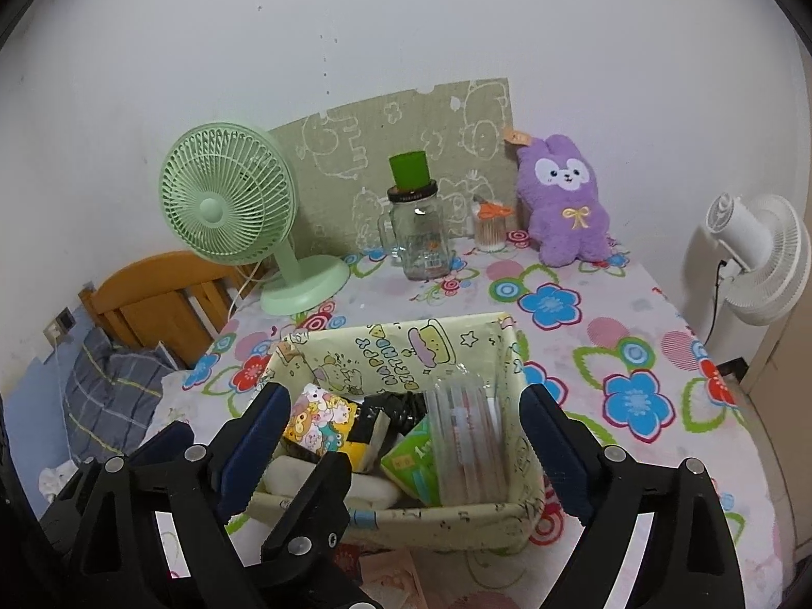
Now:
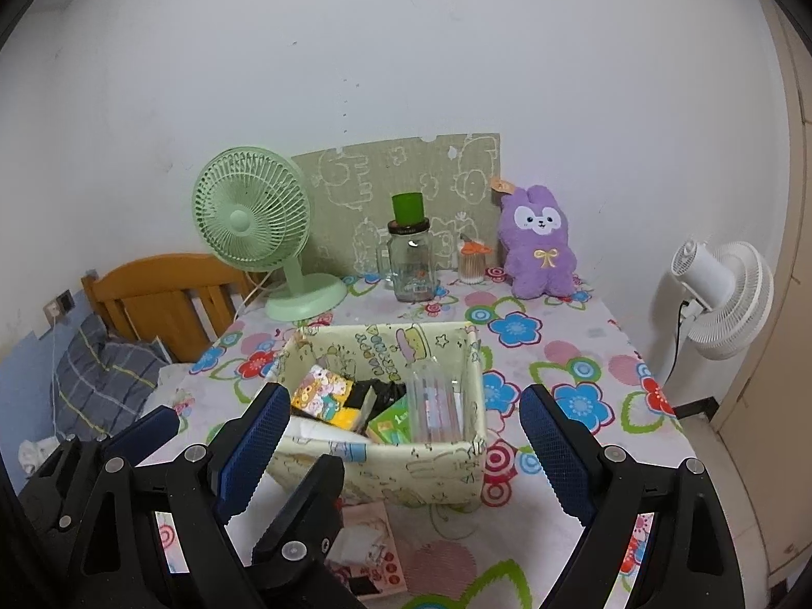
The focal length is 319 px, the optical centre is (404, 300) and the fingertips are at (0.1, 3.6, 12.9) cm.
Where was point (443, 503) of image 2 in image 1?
[482, 548]
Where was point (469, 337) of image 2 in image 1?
[506, 334]
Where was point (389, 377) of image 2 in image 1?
[404, 386]
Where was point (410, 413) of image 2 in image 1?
[435, 441]
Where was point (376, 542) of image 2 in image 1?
[402, 608]
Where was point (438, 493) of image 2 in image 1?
[476, 544]
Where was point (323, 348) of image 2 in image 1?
[318, 358]
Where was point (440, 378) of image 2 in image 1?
[470, 389]
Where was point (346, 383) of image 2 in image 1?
[349, 407]
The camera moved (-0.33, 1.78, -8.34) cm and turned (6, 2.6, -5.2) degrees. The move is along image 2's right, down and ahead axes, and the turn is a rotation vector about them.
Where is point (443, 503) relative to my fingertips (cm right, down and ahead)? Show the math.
Match in image 1: (482, 548)
Lens distortion: too large to triangulate
Depth ≈ 23.4 cm
Right of the camera ≈ 3.4 cm
Down from the camera ≈ 17.5 cm
Offset = (right, down, depth) − fingertips = (3.4, 17.5, 23.4) − (0.1, 3.6, 12.9) = (3.3, 13.9, 10.5) cm
Is that point where the fingertips would close? no
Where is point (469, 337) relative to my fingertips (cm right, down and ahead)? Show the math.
Match in image 1: (506, 334)
Lens distortion: small
Without the rotation = (506, 334) rotated by (-6, -2.6, 5.2) degrees = (487, 376)
Shift in y = 376 − 337 = 39 px
Pixels from centre = 376 − 300 = 76 px
Depth = (focal length × move down − pixels from centre × move ahead) ÷ shift = (319 × 1.78 − 76 × (-8.34)) ÷ 39 = (567.82 − (-633.84)) ÷ 39 = 1201.66 ÷ 39 = 30.8 cm
Right of the camera ≈ 6.5 cm
Down from the camera ≈ 3.6 cm
Offset = (right, down, depth) − fingertips = (6.5, 3.6, 30.8) − (0.1, 3.6, 12.9) = (6.4, 0.0, 17.9) cm
Is that point where the fingertips would close? no
